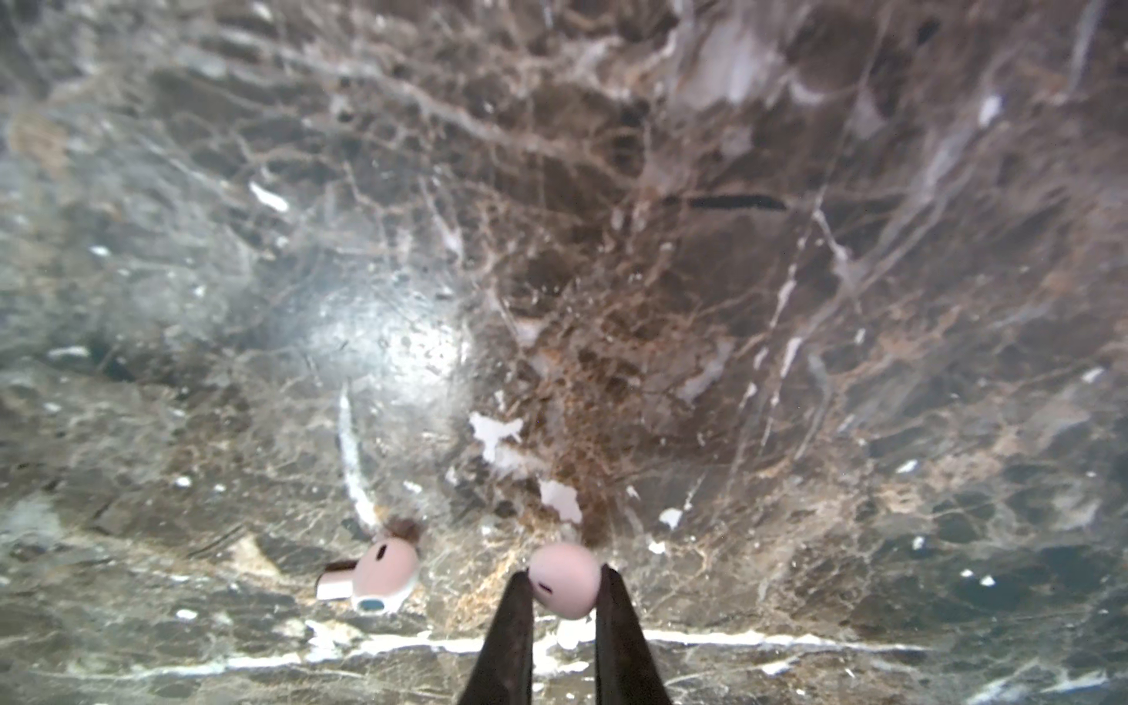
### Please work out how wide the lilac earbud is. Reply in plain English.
Measured across, the lilac earbud comes to 0.6 in.

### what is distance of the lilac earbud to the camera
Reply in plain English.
The lilac earbud lies at roughly 3.3 in from the camera.

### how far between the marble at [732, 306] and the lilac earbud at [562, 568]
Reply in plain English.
A straight line from the marble to the lilac earbud would be 2.4 in long.

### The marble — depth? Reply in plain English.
The distance from the camera to the marble is 3.0 in.

